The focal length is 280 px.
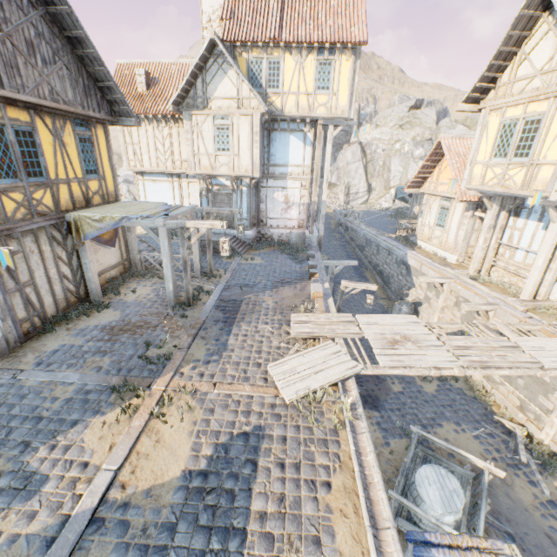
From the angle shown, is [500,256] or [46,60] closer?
[46,60]

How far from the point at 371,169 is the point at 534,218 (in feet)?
134

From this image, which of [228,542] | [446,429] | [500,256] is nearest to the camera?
[228,542]

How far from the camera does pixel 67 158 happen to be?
8.57 meters

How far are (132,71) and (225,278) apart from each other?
14470mm

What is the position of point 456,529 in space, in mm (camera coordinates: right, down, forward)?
(3897, 5497, 6098)

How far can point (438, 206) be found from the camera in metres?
16.4

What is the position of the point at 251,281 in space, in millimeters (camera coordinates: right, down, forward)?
(-1173, 130, 11914)

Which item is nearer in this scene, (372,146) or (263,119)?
(263,119)

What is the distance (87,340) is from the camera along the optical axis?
7703mm

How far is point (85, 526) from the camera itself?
3.80 metres

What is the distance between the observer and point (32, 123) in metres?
7.39

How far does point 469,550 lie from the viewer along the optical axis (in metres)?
3.93

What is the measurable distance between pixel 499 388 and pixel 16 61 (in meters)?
17.7

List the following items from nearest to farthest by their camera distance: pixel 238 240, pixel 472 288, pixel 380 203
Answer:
pixel 472 288, pixel 238 240, pixel 380 203

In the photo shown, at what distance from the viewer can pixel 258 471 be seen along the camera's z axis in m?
4.61

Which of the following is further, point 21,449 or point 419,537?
point 21,449

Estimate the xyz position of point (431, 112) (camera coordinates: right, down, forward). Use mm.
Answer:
(25314, -27477, 46156)

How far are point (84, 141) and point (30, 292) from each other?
5217mm

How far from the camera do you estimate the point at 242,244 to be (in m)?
16.1

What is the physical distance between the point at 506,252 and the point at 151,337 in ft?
48.5

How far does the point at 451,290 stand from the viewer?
12859 millimetres

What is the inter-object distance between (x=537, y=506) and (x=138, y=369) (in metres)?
10.8
